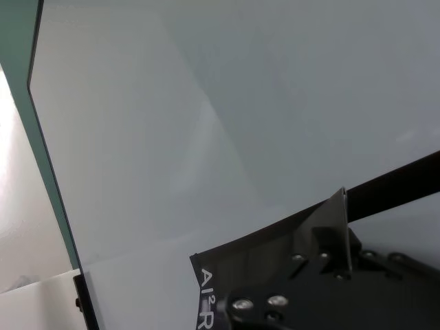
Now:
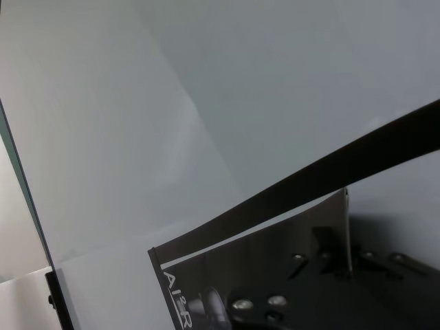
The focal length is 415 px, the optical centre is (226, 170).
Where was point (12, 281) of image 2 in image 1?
[38, 283]
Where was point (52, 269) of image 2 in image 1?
[80, 272]
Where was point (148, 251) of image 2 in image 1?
[190, 257]
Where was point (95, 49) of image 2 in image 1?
[141, 59]
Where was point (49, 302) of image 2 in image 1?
[76, 305]
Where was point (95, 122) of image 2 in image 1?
[137, 129]
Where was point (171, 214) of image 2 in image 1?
[214, 220]
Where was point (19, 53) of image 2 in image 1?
[58, 62]
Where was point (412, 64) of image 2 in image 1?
out of view
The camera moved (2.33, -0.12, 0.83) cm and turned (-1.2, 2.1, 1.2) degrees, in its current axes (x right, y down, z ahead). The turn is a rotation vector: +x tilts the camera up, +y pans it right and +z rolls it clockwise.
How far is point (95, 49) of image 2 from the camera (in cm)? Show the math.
In image 1: (141, 59)
Lens distortion: small
Without the rotation = (141, 59) rotated by (1.2, -2.1, -1.2) degrees = (122, 51)
Disparity in x = 122 − 95 = 27 px
Pixels from centre = 122 − 226 = -104 px
Depth = (focal length × move right − pixels from centre × move ahead) ÷ disparity = (415 × 2.33 − (-104) × 0.83) ÷ 27 = (966.95 − (-86.32)) ÷ 27 = 1053.27 ÷ 27 = 39.0 cm
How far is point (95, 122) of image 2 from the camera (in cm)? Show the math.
In image 1: (137, 129)
Lens distortion: small
Without the rotation = (137, 129) rotated by (1.2, -2.1, -1.2) degrees = (120, 122)
Disparity in x = 120 − 95 = 25 px
Pixels from centre = 120 − 226 = -106 px
Depth = (focal length × move right − pixels from centre × move ahead) ÷ disparity = (415 × 2.33 − (-106) × 0.83) ÷ 25 = (966.95 − (-87.98)) ÷ 25 = 1054.93 ÷ 25 = 42.2 cm
